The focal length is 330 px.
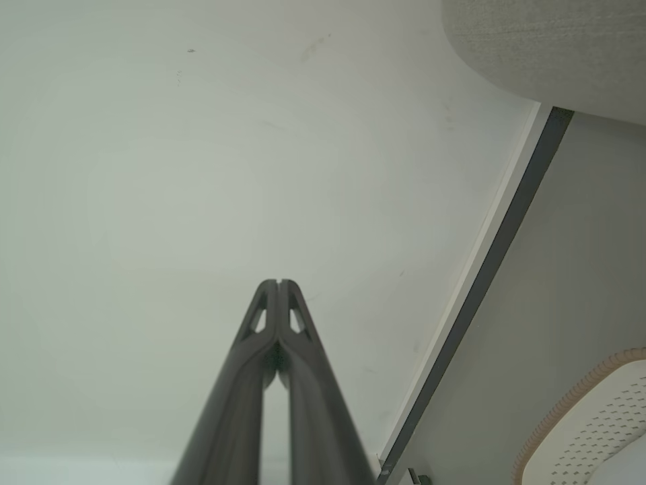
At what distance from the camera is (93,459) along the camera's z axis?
806 millimetres

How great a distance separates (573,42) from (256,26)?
36.7 cm

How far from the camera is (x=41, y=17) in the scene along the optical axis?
0.385 meters

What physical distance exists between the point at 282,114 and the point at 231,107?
7.4 centimetres

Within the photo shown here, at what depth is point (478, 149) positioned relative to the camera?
584 millimetres

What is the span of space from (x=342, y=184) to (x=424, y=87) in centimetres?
18.4

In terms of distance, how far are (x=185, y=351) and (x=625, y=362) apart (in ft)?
2.304

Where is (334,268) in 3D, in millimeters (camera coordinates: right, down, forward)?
(20, 50, 644)

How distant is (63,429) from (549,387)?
3.591 ft

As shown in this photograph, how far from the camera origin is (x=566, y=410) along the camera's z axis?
1.246 feet

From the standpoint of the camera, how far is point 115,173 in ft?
1.605

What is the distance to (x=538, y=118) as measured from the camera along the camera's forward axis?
1.855ft

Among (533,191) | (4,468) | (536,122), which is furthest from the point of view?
(4,468)

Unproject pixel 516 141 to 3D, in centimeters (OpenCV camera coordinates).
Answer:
(31.8, -16.6, 59.0)

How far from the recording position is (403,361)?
0.804 meters

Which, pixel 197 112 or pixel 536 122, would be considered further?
pixel 536 122

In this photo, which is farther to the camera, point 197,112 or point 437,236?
point 437,236

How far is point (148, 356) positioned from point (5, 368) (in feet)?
1.072

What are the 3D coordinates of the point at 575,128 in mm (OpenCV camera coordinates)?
(401, -180, 571)

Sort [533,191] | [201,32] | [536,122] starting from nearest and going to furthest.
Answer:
[201,32], [536,122], [533,191]

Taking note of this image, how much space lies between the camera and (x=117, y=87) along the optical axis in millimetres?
440

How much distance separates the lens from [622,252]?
48.4 centimetres
